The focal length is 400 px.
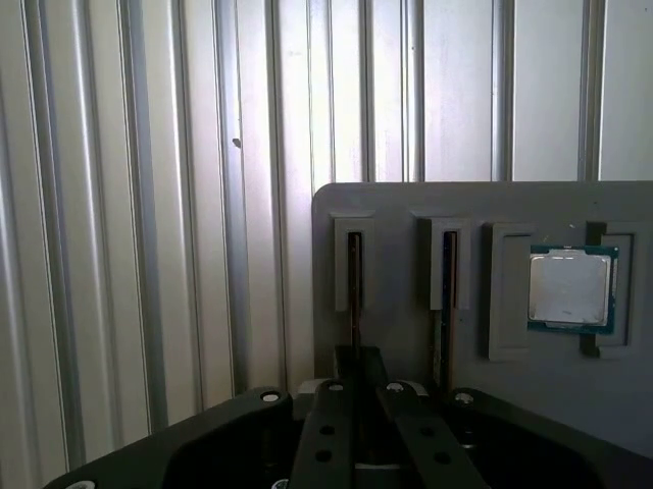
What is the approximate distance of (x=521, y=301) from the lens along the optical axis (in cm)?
16.7

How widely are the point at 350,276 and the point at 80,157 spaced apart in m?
0.13

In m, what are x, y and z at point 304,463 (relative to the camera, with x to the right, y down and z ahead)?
(-0.004, 0.041, 0.077)

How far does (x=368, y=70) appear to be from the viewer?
17.2 cm

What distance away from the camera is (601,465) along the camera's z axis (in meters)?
0.08

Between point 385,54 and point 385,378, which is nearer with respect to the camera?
point 385,378

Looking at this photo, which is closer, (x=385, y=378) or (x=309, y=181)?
(x=385, y=378)

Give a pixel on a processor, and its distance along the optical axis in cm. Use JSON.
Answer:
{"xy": [571, 288], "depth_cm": 16.6}

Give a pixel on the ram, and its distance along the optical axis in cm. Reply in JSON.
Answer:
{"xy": [354, 286], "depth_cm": 15.2}

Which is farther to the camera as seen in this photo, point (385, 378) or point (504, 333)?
point (504, 333)

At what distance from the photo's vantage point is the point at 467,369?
0.18 metres

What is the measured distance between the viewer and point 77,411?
0.19 metres

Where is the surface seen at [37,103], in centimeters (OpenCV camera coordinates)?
(-12.5, -6.3, 17.2)

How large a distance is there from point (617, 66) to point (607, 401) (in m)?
0.15

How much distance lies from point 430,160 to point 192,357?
0.14 metres

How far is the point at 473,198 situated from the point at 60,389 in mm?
205

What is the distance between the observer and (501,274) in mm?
166

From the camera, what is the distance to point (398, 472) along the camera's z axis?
0.267 feet

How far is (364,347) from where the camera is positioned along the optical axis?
0.527 ft
